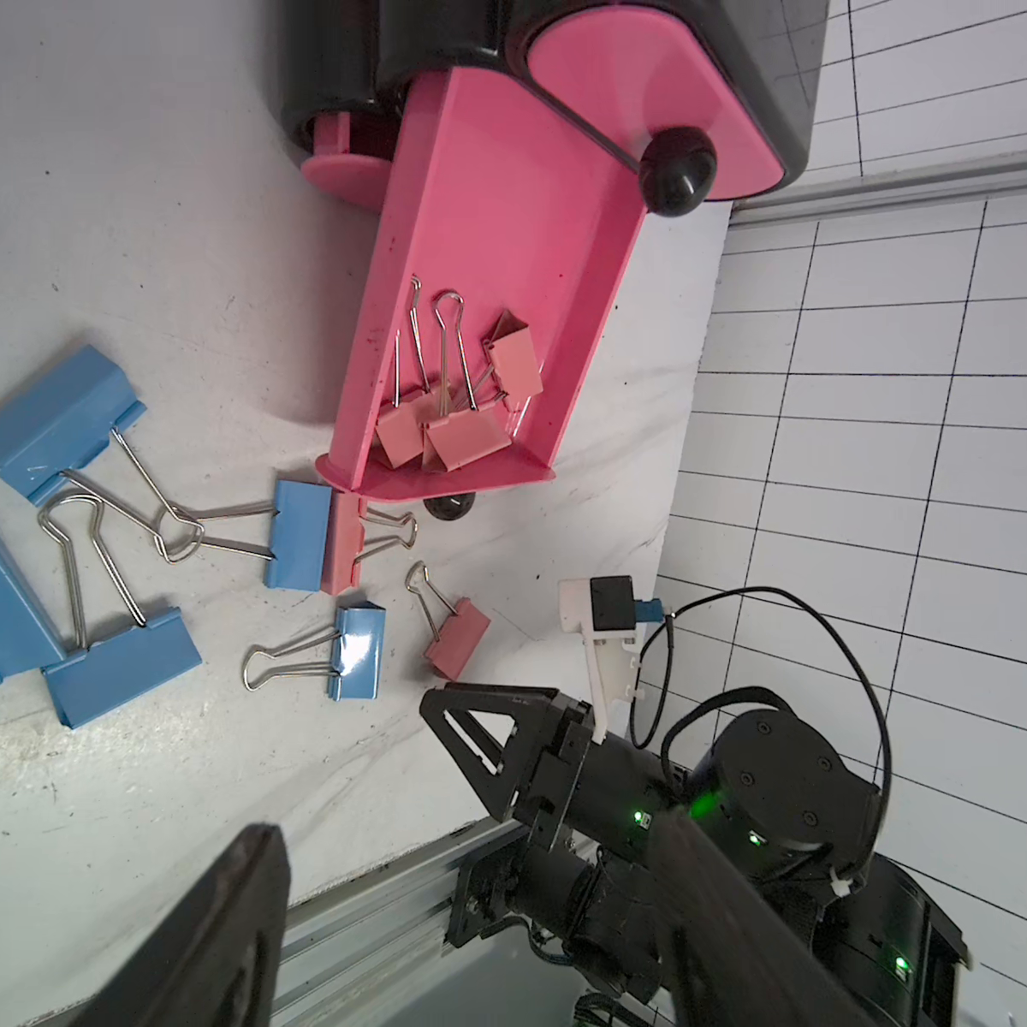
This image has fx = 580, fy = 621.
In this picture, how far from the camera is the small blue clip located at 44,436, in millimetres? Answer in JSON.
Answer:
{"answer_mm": 197}
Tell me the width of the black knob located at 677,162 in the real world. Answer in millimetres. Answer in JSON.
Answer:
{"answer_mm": 29}
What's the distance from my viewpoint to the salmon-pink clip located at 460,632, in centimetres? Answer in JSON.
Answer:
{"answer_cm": 42.4}
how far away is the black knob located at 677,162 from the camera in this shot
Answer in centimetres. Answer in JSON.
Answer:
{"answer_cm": 22.5}
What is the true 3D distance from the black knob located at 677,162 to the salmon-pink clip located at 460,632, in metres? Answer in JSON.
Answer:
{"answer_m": 0.300}
